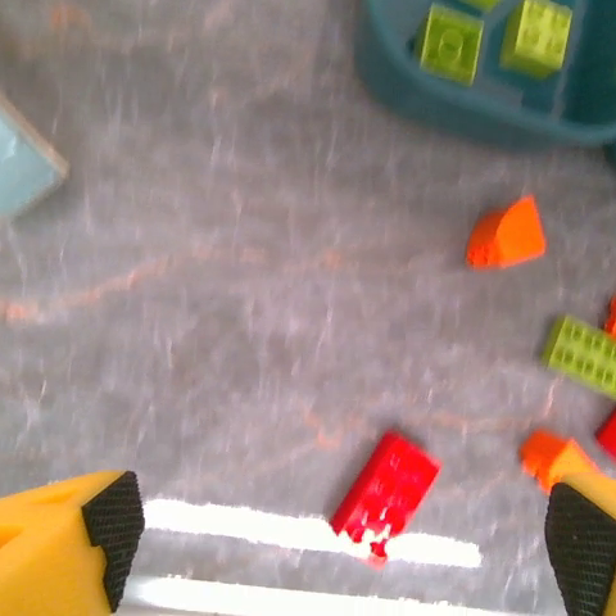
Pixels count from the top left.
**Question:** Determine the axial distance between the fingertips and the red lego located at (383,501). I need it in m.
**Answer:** 0.130 metres.

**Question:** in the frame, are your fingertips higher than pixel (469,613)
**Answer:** Yes.

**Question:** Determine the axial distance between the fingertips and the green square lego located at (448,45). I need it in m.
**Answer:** 0.241 metres.

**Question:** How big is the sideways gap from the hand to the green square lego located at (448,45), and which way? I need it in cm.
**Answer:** Right 5.6 centimetres.

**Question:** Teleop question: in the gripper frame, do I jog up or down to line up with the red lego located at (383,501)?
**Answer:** Down.

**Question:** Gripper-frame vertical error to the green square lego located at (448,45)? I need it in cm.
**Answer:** Up 8.2 centimetres.

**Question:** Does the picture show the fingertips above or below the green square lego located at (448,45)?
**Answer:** Below.

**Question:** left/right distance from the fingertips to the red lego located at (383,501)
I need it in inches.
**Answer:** Right 0.8 inches.

